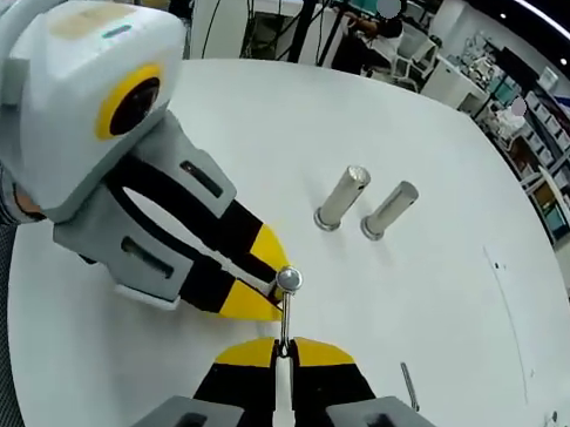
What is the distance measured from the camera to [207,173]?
0.409ft

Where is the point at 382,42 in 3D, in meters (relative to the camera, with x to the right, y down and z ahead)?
(0.862, -1.486, 1.648)

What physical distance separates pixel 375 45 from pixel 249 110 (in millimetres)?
2095

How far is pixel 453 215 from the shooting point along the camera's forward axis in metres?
0.30

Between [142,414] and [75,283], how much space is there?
109 mm

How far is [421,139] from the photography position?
400mm

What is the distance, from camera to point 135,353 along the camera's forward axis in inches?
4.84

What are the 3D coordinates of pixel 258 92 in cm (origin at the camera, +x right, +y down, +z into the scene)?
(-3.6, -17.8, 33.1)

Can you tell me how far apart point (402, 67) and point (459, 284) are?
2.38 m

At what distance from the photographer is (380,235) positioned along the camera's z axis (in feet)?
0.76

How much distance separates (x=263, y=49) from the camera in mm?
1950

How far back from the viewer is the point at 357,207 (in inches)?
9.77

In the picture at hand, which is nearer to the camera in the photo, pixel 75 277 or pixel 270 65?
pixel 75 277

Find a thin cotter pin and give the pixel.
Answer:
(285,320)

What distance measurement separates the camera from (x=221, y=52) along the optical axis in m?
1.54

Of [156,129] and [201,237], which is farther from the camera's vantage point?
[201,237]

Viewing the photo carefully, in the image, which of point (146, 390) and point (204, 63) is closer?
point (146, 390)

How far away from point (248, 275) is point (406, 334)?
149 mm
